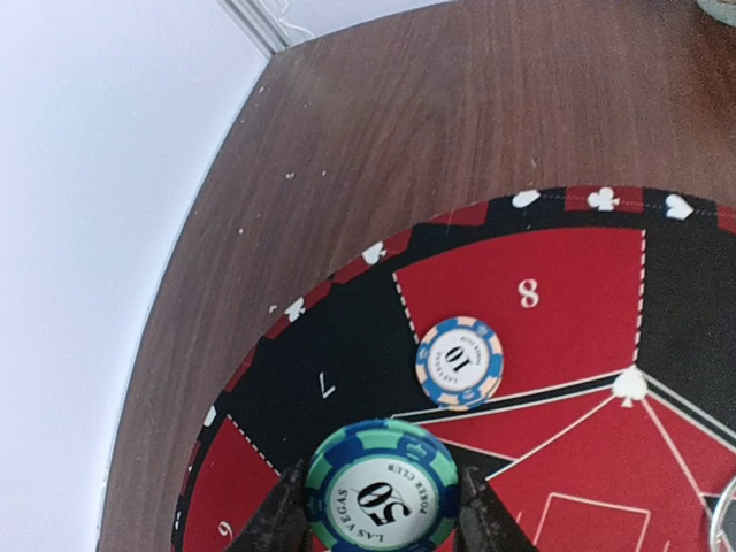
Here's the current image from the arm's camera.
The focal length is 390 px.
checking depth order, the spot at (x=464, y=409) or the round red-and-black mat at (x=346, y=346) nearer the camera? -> Pretty sure it's the spot at (x=464, y=409).
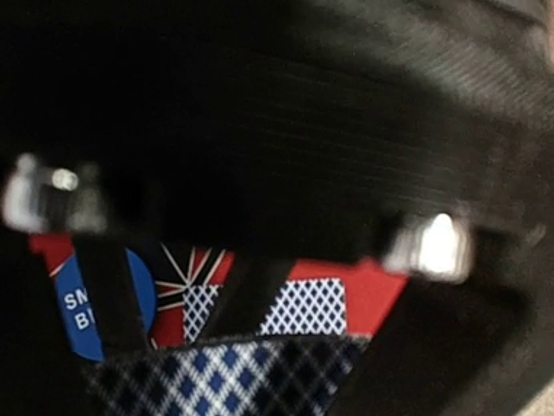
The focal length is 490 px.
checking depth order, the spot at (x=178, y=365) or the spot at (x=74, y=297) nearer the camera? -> Pretty sure it's the spot at (x=178, y=365).
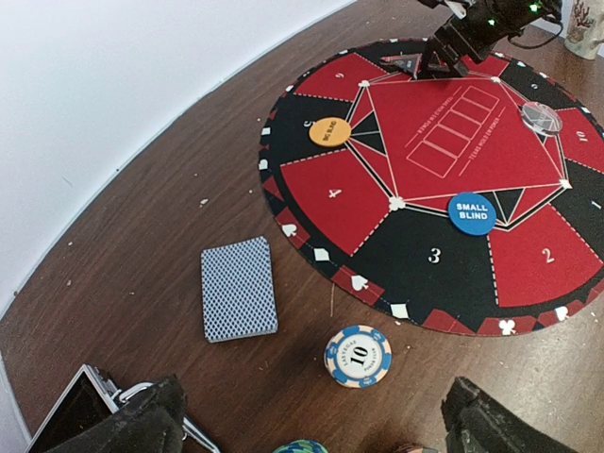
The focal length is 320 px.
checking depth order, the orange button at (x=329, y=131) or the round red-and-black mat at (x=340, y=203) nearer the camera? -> Pretty sure it's the round red-and-black mat.
